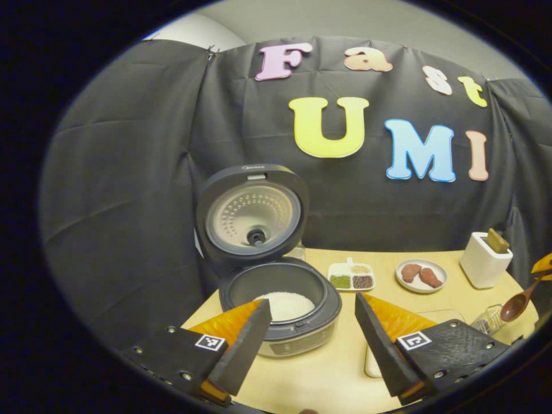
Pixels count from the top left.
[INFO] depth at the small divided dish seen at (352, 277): 56.8 centimeters
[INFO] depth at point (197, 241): 94.3 centimeters
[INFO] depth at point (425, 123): 56.5 centimeters
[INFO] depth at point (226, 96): 81.3 centimeters
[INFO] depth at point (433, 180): 62.1 centimeters
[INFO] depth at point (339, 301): 30.1 centimeters
